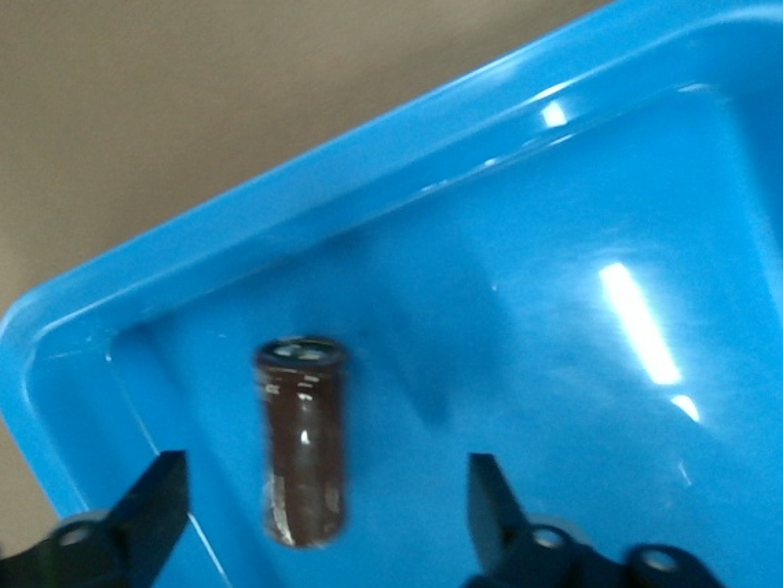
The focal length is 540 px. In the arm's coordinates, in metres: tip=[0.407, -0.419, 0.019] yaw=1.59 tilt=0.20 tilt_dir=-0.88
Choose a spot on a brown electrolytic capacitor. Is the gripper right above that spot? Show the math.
Brown electrolytic capacitor: at (299, 369)
Going straight down, the gripper lands at: (327, 487)
Error right in the picture ≈ -0.006 m
Error up in the picture ≈ 0.039 m
Picture right, in the arm's axes = (cos(yaw), sin(yaw)) = (cos(1.59), sin(1.59)) = (-0.019, 1.000)
Picture up, in the arm's axes = (-sin(yaw), cos(yaw)) = (-1.000, -0.019)
Move = error right × picture right + error up × picture up = -0.006 × (-0.019, 1.000) + 0.039 × (-1.000, -0.019) = (-0.039, -0.007) m
New position = tip + move = (0.407, -0.419) + (-0.039, -0.007) = (0.368, -0.426) m
Distance to move = √((-0.039)² + (-0.007)²) = 0.040 m
Lined up (within 0.02 m)? 0.040 ≥ 0.02, so no
